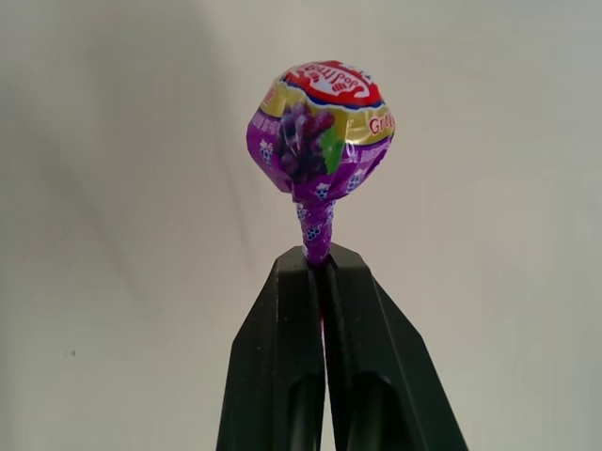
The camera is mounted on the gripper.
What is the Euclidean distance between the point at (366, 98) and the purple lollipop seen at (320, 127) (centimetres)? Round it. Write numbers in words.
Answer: One centimetre.
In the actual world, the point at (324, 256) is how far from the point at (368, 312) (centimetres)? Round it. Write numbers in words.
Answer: Two centimetres.
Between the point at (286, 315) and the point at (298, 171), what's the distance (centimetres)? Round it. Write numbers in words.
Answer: Three centimetres.
